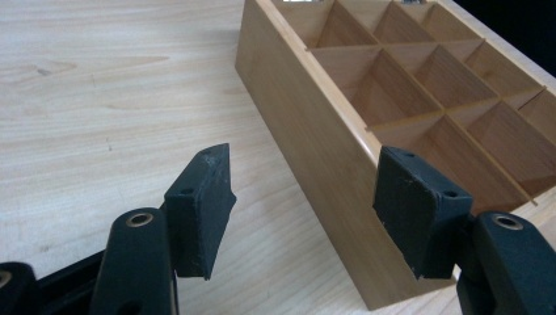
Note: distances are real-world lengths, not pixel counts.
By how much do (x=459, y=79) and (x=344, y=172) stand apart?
0.508 ft

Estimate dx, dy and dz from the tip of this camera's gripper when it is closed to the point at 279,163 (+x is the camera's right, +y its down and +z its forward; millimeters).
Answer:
(-8, -3, 105)

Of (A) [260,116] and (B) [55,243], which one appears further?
(A) [260,116]

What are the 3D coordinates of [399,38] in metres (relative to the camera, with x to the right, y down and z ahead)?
(0.118, -0.116, 0.276)

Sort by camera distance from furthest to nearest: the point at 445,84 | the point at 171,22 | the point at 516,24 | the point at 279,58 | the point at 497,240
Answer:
the point at 516,24 > the point at 171,22 > the point at 445,84 > the point at 279,58 > the point at 497,240

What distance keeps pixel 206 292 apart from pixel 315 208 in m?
0.09

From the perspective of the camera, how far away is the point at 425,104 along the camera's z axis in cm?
19.4

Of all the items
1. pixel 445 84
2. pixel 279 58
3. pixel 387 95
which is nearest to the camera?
pixel 279 58

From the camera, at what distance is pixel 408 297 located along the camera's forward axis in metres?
0.14

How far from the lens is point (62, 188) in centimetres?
17.1

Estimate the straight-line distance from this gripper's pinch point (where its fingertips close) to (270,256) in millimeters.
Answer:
83

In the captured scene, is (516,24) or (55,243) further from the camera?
(516,24)

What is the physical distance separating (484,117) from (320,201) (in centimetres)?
15.2

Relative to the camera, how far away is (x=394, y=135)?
0.568ft

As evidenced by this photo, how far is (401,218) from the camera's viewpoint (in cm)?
8.8

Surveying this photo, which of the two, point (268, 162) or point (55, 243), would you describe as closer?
point (55, 243)

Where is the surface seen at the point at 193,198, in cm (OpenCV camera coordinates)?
(-2.1, 1.0, 7.2)

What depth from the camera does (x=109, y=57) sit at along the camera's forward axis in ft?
0.80

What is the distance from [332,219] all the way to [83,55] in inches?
9.49

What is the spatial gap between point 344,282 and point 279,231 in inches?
1.99

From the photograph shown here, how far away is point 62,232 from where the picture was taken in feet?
0.52

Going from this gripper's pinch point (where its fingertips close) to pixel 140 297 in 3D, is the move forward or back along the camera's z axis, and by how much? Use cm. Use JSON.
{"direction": "back", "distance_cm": 6.5}

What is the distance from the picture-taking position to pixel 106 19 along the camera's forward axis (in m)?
0.27

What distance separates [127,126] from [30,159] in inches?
2.33

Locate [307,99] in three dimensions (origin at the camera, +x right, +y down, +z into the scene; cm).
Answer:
(1.8, -3.7, 17.8)

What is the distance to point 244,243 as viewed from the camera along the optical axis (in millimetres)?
177

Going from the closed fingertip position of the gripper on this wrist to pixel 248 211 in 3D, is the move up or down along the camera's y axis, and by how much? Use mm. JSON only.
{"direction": "down", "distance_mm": 29}
